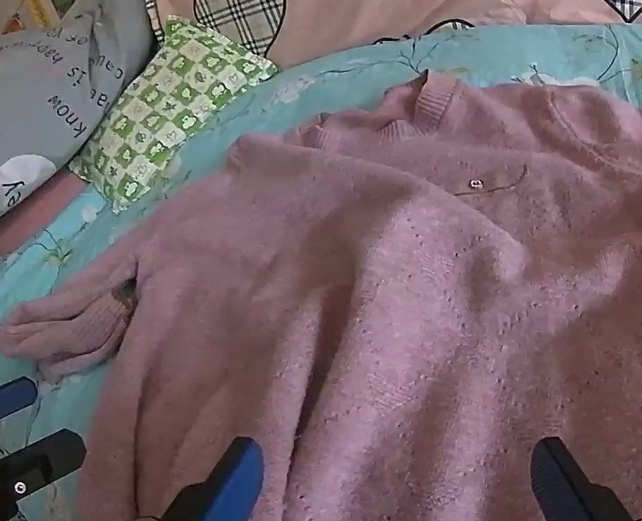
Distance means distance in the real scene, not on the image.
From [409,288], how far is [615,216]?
0.141 meters

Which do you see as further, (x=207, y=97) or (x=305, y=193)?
(x=207, y=97)

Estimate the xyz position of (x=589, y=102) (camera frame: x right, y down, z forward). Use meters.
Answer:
(0.225, -0.151, 0.307)

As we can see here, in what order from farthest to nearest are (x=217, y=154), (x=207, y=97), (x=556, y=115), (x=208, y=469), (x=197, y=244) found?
(x=207, y=97) → (x=217, y=154) → (x=197, y=244) → (x=556, y=115) → (x=208, y=469)

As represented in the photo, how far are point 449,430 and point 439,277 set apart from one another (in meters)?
0.089

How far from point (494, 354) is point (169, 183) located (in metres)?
0.559

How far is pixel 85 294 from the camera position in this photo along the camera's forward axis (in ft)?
1.268

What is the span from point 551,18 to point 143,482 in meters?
0.657

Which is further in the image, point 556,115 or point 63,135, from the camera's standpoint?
point 63,135

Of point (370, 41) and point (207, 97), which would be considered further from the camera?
point (207, 97)

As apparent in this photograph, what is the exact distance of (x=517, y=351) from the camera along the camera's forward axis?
0.620ft

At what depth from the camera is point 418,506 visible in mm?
145

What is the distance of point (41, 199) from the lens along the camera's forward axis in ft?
2.183

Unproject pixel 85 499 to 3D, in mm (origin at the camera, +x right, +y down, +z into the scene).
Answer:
(-150, 133, 201)

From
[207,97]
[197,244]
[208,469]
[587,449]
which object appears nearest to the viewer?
[587,449]

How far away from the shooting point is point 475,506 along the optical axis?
0.138 metres

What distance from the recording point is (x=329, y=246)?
306 millimetres

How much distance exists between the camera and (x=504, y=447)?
0.506 ft

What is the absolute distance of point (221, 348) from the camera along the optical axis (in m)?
0.269

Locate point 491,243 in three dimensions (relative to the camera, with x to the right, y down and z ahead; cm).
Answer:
(9.5, -1.1, 22.7)

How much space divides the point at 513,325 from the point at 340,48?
582 mm

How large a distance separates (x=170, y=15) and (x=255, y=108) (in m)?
0.337

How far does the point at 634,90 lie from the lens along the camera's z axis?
12.50 inches
